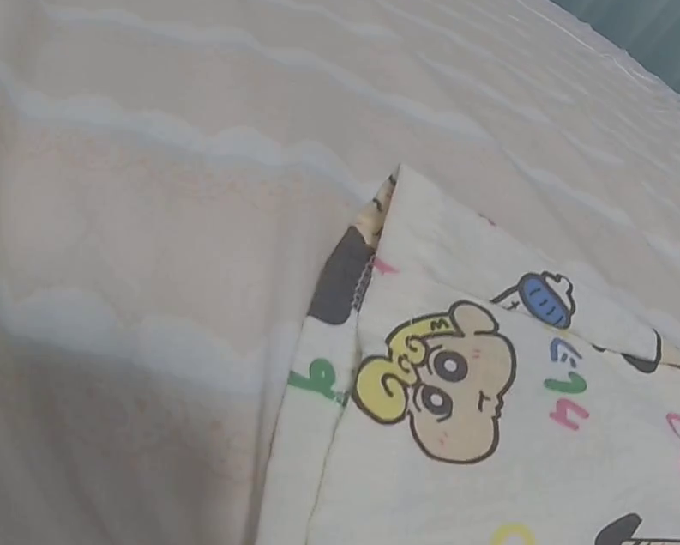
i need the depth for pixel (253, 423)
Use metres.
Depth: 0.095 metres.

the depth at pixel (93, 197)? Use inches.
Pixel (93, 197) sits about 5.0 inches away.

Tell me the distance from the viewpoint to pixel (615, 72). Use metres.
The camera is 0.595 metres from pixel (615, 72).

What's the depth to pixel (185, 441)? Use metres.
Close to 0.089 metres.

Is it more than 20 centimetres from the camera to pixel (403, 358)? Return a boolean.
False

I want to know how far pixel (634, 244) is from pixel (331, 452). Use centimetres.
It's about 22.1 centimetres.

